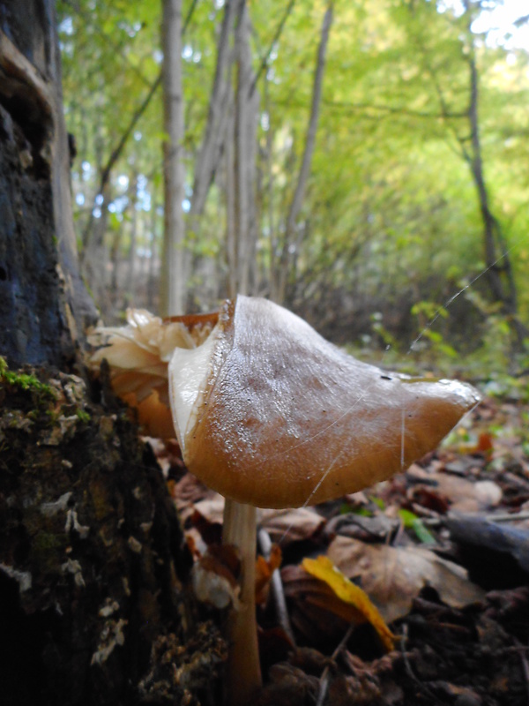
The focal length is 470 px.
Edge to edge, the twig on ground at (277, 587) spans 0.4 centimetres.
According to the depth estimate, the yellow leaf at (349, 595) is 15.9 centimetres from the camera.
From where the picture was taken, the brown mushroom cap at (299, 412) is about 11.2 centimetres away.
